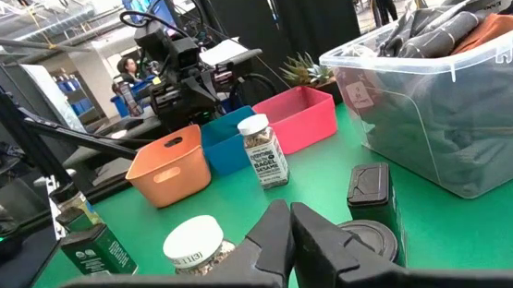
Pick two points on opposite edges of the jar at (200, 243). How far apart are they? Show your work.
True span ≈ 4.2 cm
Endpoints: (173, 264), (220, 229)
Span in the image = √((220 - 173)² + (264 - 229)²) = 59 px
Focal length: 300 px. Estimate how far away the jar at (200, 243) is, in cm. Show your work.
Distance = focal length × true span / span in the image = 300 × 4.2 / 59 = 21.4 cm
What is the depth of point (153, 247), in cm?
43.7
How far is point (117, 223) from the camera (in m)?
0.56
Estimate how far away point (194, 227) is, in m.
0.24
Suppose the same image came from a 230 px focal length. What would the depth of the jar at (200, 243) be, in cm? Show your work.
Distance = focal length × true span / span in the image = 230 × 4.2 / 59 = 16.4 cm
